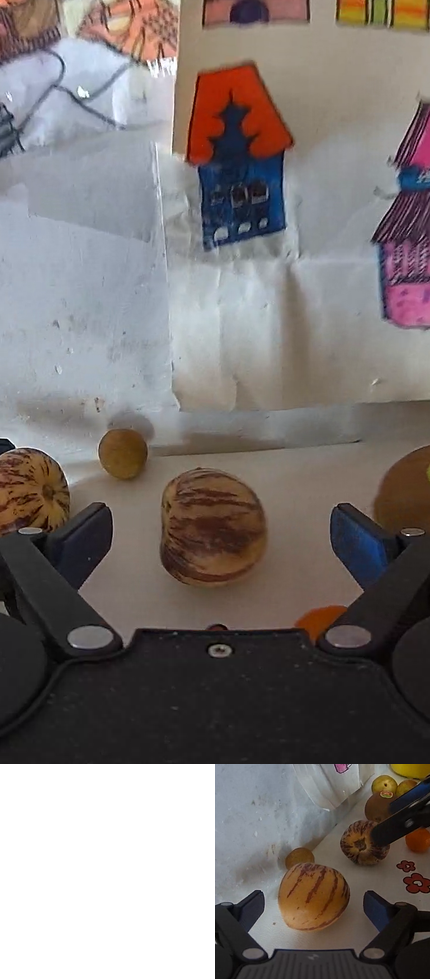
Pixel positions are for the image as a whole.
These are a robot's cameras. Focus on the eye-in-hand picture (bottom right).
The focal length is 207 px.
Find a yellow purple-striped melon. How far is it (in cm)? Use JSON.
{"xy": [313, 896], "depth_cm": 13.2}
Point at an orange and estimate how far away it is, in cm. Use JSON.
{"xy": [418, 840], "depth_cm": 22.2}
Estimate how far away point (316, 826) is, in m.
0.27
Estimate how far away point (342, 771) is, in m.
0.30
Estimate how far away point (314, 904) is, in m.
0.13
